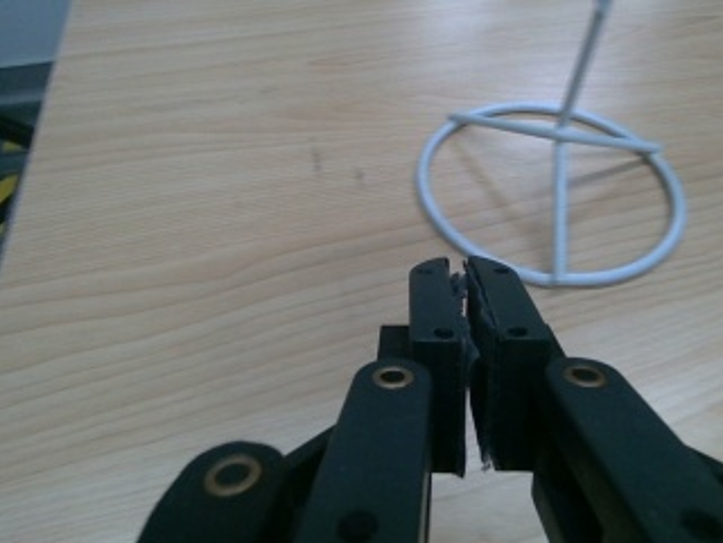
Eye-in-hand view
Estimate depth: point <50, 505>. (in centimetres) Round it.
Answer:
Roughly 17 cm
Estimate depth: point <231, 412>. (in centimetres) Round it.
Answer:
Roughly 19 cm
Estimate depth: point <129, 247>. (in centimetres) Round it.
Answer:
Roughly 24 cm
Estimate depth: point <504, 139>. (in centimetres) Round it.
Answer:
Roughly 28 cm
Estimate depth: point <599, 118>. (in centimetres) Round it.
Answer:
Roughly 28 cm
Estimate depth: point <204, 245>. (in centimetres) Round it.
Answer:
Roughly 24 cm
